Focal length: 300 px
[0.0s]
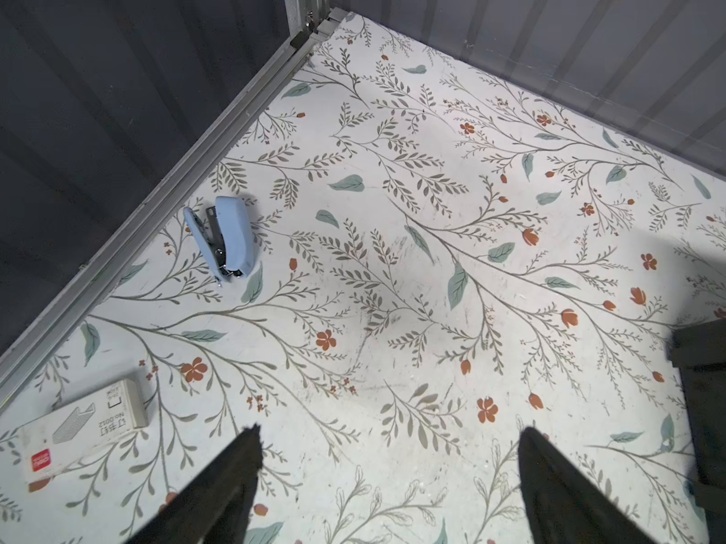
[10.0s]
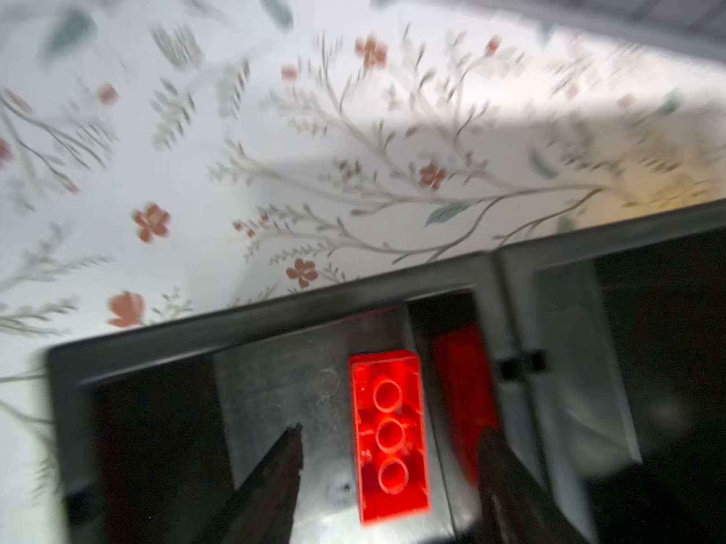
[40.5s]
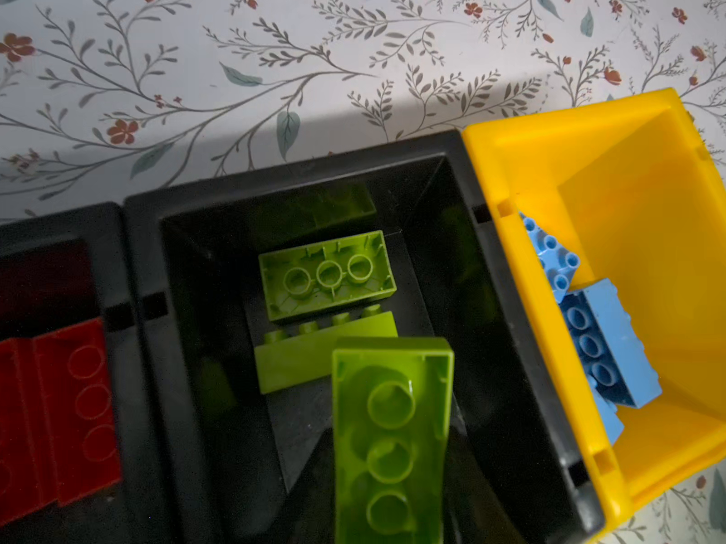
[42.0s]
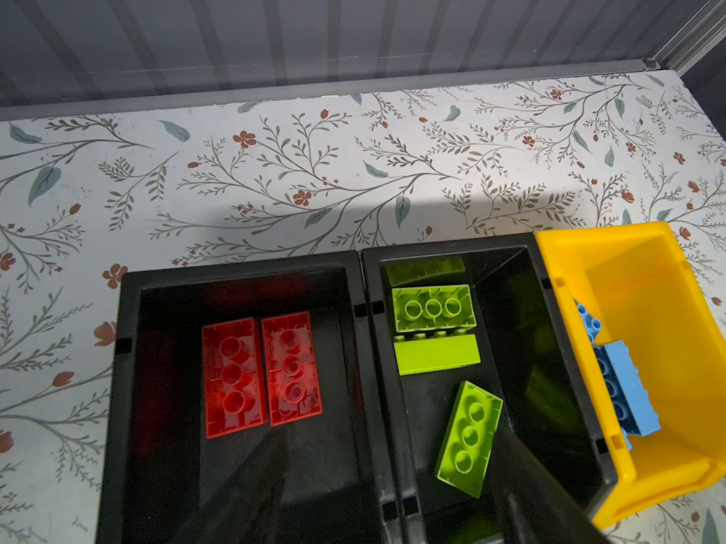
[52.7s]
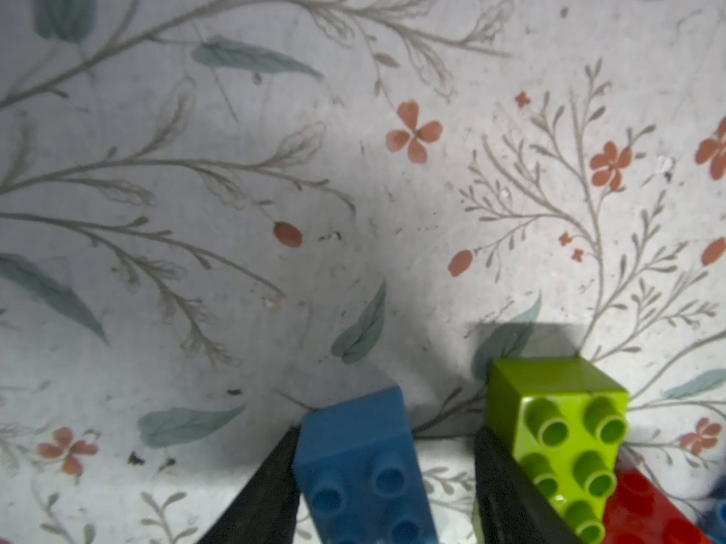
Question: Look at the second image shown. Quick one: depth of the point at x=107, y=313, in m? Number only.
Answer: 0.150

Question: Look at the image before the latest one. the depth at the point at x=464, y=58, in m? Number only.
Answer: 0.370

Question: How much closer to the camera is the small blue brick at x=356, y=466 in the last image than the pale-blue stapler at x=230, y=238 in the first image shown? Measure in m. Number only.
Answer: 0.151

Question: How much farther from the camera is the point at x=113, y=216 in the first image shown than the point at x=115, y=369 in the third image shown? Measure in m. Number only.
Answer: 0.206

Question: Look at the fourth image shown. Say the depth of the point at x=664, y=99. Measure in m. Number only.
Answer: 0.389

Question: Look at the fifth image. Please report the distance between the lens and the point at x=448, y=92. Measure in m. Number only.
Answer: 0.078

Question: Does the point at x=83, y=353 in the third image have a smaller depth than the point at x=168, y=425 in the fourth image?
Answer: yes

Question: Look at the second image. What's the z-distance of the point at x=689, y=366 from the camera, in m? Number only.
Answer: 0.136

